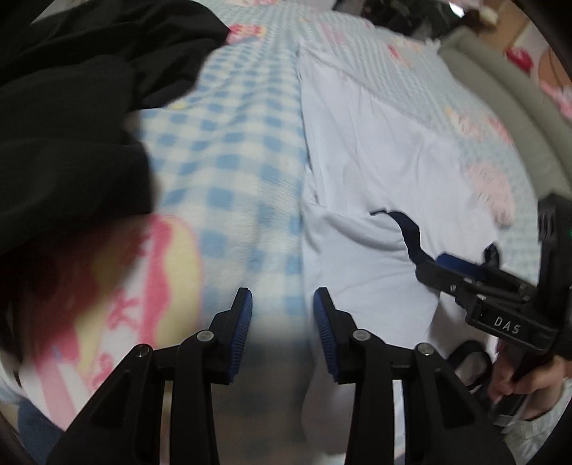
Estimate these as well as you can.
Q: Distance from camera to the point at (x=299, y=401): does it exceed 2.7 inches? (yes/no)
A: Yes.
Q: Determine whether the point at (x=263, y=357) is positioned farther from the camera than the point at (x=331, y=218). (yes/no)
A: No.
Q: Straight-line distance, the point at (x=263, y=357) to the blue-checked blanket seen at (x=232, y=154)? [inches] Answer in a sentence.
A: The real-world distance between the point at (x=263, y=357) and the blue-checked blanket seen at (x=232, y=154) is approximately 4.9 inches.
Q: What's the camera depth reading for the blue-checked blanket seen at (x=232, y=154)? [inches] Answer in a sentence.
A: From the lens, the blue-checked blanket seen at (x=232, y=154) is about 5.4 inches away.
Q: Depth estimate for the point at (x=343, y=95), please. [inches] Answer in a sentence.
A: The distance between the lens and the point at (x=343, y=95) is 9.7 inches.
